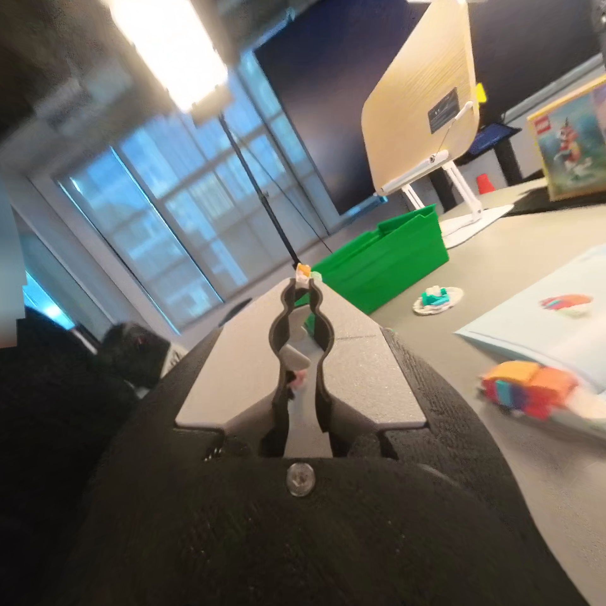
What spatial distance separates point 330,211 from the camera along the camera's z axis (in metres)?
2.983

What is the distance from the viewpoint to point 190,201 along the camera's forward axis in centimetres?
290.0

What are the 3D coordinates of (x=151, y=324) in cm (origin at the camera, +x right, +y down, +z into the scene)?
(-187.7, 27.3, 315.9)

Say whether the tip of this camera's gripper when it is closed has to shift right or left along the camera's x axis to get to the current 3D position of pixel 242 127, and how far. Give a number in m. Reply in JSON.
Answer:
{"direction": "left", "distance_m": 0.652}

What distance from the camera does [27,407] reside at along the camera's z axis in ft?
0.619

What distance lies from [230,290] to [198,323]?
0.574m

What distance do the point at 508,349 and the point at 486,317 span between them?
7.2 cm

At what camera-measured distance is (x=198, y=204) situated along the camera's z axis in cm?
291.2

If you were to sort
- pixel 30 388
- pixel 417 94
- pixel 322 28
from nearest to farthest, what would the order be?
pixel 30 388 → pixel 417 94 → pixel 322 28

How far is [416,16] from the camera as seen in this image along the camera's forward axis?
131.1 cm

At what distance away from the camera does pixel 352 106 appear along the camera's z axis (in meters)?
1.412

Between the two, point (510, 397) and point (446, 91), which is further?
point (446, 91)

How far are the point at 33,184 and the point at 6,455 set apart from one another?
12.930 ft

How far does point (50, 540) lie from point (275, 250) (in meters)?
3.009

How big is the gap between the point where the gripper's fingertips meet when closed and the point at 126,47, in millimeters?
1119

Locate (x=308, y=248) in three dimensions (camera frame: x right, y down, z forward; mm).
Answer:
(66, -654, 3035)

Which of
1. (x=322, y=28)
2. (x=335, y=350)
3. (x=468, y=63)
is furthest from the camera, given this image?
(x=322, y=28)

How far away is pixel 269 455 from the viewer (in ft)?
0.903

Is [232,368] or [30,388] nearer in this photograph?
[232,368]

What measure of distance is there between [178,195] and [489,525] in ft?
11.224

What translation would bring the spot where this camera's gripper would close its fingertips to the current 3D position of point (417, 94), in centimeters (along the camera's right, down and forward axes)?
(22.1, -38.9, 33.7)

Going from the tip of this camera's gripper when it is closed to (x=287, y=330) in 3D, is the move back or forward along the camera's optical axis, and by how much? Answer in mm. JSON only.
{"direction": "back", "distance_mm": 44}

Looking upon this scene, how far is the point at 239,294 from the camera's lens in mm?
3131

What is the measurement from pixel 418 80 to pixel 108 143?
11.302ft

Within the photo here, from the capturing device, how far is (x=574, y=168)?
37.7 centimetres

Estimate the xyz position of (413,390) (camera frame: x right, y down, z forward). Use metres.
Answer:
(0.031, 0.025, 0.072)

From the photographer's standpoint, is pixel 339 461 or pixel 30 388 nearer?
pixel 339 461
